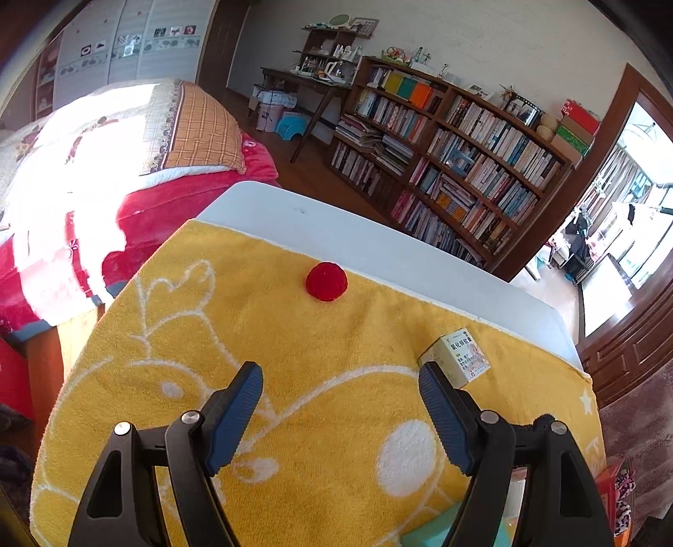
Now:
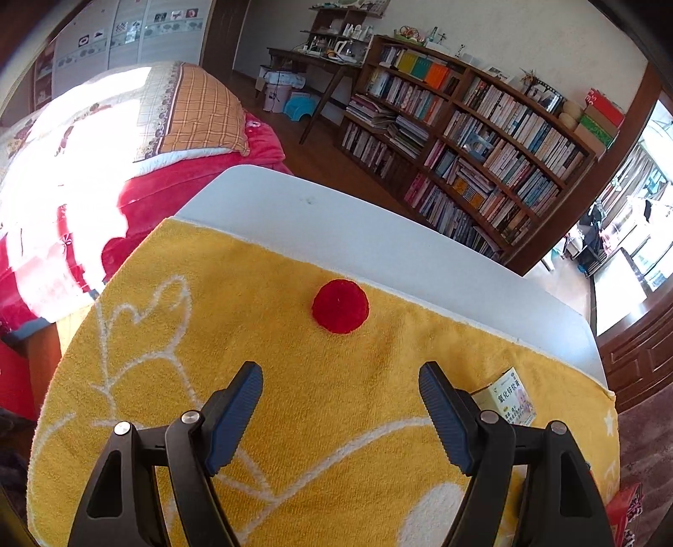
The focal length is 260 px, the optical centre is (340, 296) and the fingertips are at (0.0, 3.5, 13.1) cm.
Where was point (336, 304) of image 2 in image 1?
[323, 280]
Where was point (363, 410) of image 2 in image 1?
[344, 355]
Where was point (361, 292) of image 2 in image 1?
[342, 271]
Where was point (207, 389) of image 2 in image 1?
[227, 336]
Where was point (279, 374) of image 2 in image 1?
[280, 327]
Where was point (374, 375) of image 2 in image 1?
[352, 331]
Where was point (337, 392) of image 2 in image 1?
[324, 341]
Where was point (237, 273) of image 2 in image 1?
[248, 259]
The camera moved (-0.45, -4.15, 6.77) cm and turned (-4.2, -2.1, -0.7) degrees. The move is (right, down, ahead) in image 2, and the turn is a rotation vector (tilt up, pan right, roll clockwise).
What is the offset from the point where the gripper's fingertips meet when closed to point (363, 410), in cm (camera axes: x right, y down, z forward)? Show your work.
Same point in image 1: (344, 355)
Lens distortion: too large to triangulate
Depth by eye ≈ 16.5 cm
Right of the camera ≈ 1.6 cm
Down from the camera ≈ 7.8 cm
From the fingertips = (right, down, depth) − fingertips = (1.6, 7.8, 16.5) − (0.0, 3.5, 13.1) = (1.6, 4.3, 3.4) cm
If I closed now, would that point be between the fingertips? no
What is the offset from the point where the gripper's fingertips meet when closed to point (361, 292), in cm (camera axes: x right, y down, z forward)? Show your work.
Same point in image 1: (342, 271)
Lens distortion: small
Corrected for the turn = (342, 271) rotated by (4.2, 2.1, 0.7) degrees = (352, 252)
Shift in y = 252 − 292 = -40 px
Pixels from centre = 252 − 296 = -44 px
Depth = (focal length × move down − pixels from centre × move ahead) ÷ shift = (260 × (-4.15) − (-44) × 6.77) ÷ (-40) = (-1079 − (-297.88)) ÷ (-40) = -781.12 ÷ (-40) = 19.5 cm
Right of the camera = (x − centre x) × depth ÷ focal length = (361 − 340) × 19.5 ÷ 260 = 1.6 cm
Down from the camera = (y − centre y) × depth ÷ focal length = (292 − 296) × 19.5 ÷ 260 = -0.3 cm
From the fingertips = (right, down, depth) − fingertips = (1.6, -0.3, 19.5) − (0.0, 3.5, 13.1) = (1.6, -3.8, 6.4) cm
If I closed now, would that point be between the fingertips? no
